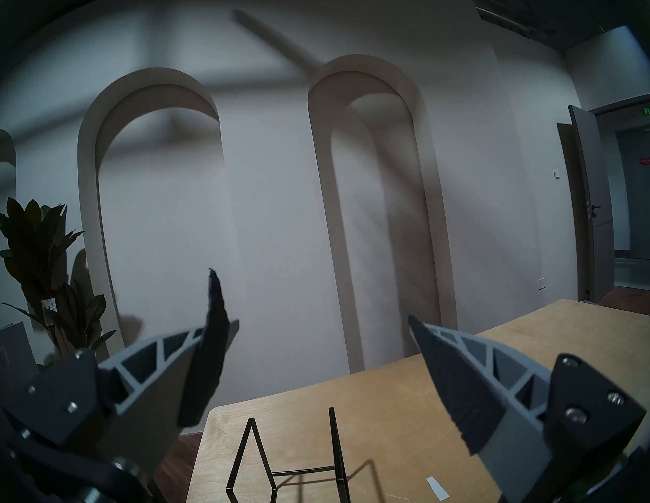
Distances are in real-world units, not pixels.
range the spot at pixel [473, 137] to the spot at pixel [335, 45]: 3.6 feet
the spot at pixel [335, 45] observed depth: 4.7 feet
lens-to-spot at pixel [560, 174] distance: 7.3 feet
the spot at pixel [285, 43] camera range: 4.5 feet
